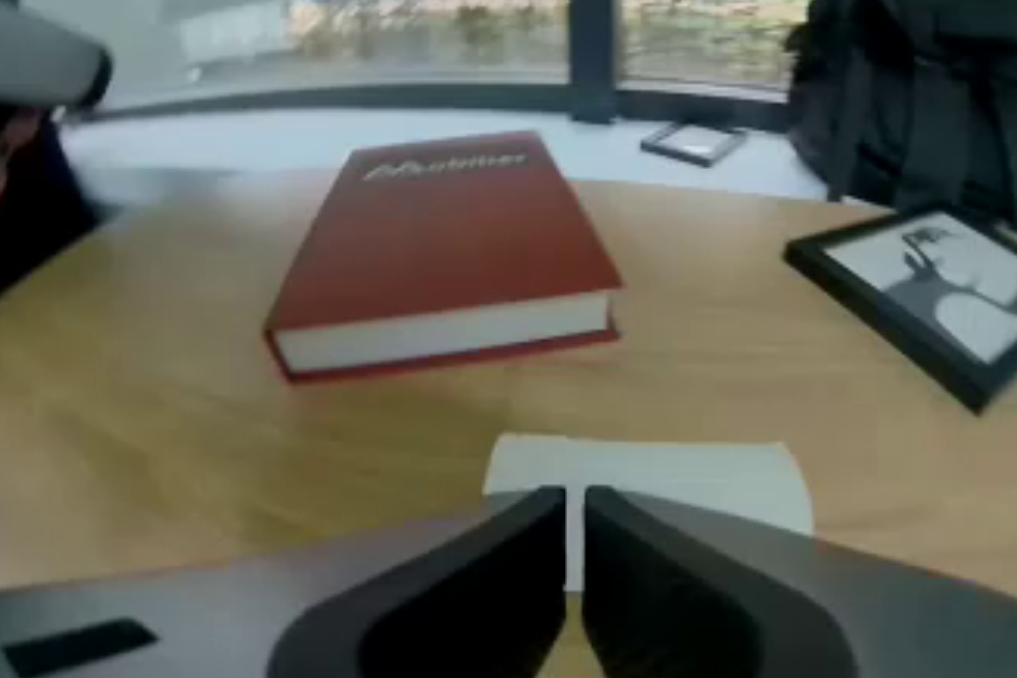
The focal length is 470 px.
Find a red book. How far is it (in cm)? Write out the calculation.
Location: (458, 250)
Opposite edges: (289, 270), (592, 232)
Apparent size = sqrt((592 - 289)^2 + (270 - 232)^2) = 305 px
Physical size ≈ 16.7 cm
Depth = focal length * physical size / apparent size = 470 * 16.7 / 305 = 25.7 cm
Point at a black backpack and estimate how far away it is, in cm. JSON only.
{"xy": [928, 88], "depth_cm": 43.5}
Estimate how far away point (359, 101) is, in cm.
81.8
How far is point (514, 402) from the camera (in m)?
0.203
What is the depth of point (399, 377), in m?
0.214
